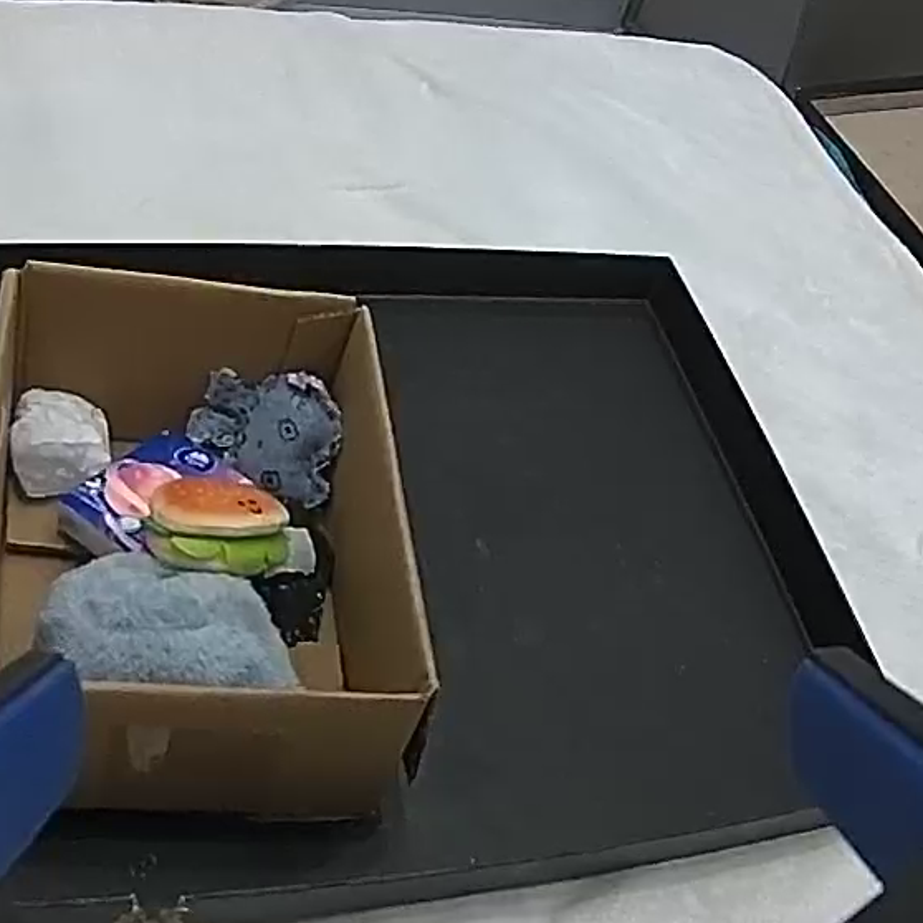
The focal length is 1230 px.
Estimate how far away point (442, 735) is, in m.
0.49
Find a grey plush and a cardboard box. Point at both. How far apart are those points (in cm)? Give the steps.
Grey plush: at (277, 422), depth: about 52.5 cm
Cardboard box: at (359, 546), depth: about 48.7 cm
Offset across the image: about 6.1 cm
Depth offset = 52.5 - 48.7 = 3.8 cm
Straight-line distance = sqrt(offset across the image^2 + depth offset^2) = sqrt(6.1^2 + 3.8^2) = 7.2 cm
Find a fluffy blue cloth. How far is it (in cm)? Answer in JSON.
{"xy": [161, 629], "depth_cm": 38.9}
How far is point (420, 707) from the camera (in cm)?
39.2
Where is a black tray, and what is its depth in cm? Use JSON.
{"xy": [591, 530], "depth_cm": 59.6}
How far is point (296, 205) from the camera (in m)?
0.73
